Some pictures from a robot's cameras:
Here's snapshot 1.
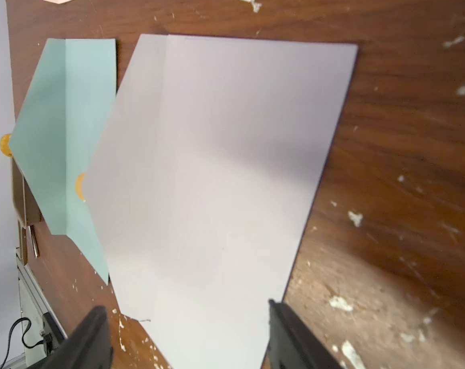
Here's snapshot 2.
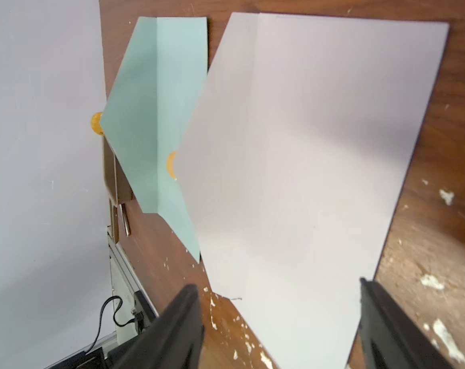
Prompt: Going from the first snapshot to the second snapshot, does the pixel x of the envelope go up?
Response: Yes.

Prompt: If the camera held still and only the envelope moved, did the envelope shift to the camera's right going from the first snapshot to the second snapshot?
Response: Yes.

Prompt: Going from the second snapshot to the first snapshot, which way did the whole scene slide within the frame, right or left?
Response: Left.

